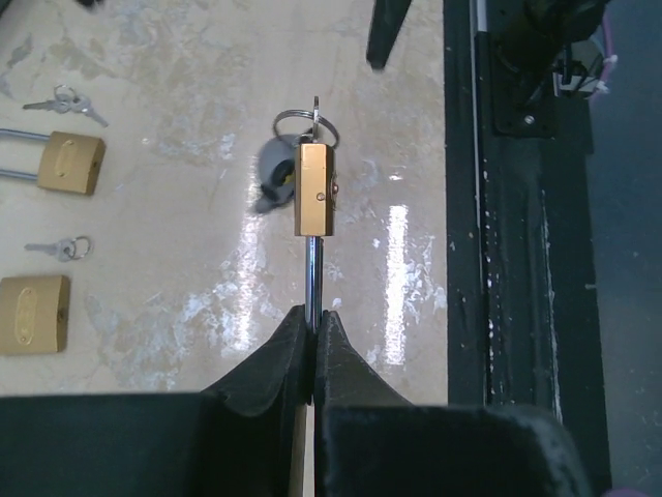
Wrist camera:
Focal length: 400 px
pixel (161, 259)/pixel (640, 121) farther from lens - pixel (640, 121)
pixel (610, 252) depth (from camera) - 41.0 cm
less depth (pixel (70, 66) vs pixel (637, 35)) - pixel (70, 66)
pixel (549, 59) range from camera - 41.2 cm
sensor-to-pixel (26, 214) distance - 37.3 cm
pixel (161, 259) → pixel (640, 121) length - 53.1 cm
